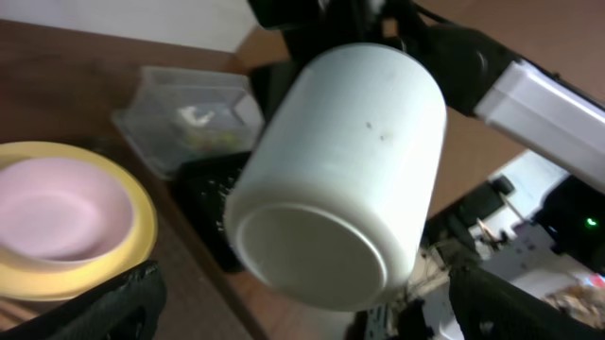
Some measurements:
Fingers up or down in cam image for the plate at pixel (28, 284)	down
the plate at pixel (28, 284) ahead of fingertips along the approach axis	12 centimeters
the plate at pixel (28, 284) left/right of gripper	left
